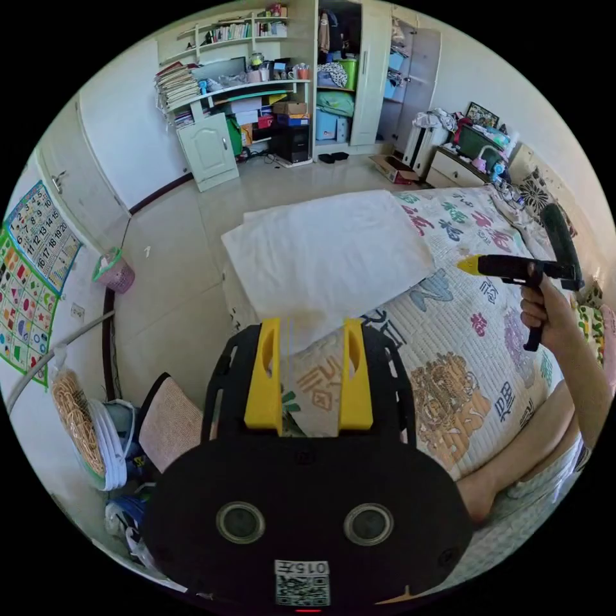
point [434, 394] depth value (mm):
218
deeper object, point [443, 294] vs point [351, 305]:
point [443, 294]
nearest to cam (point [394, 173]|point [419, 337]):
point [419, 337]
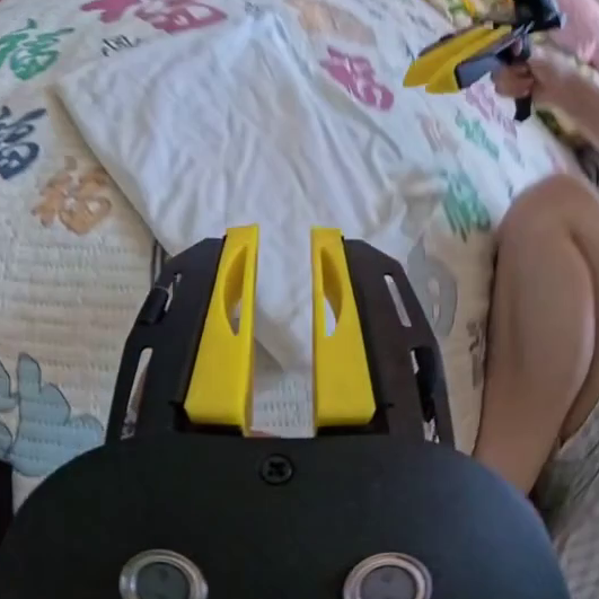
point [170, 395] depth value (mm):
68
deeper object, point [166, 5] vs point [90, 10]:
point [166, 5]
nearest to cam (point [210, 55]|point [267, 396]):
point [267, 396]
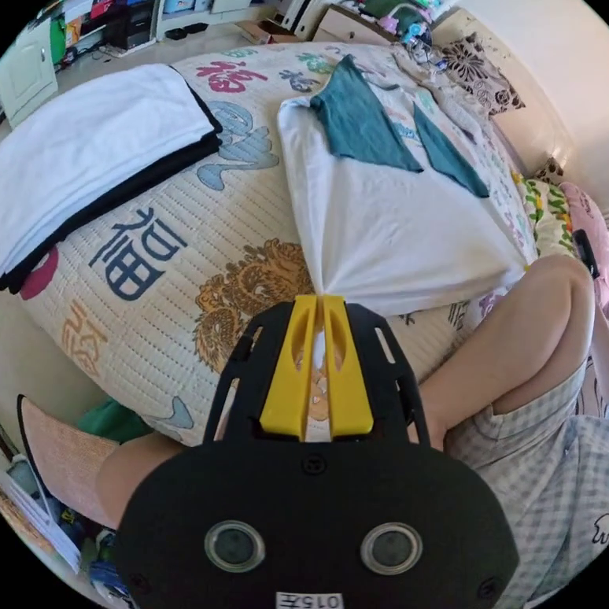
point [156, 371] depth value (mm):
158
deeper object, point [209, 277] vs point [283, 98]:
point [283, 98]
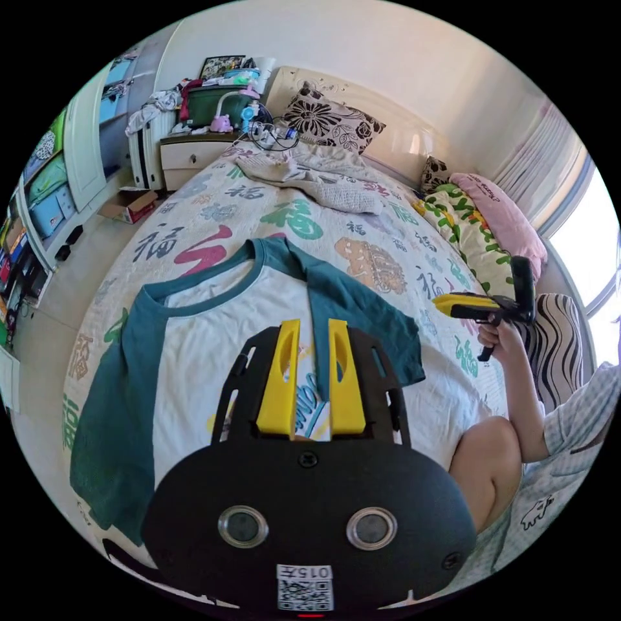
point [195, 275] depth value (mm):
256
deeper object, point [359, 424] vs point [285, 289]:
point [285, 289]
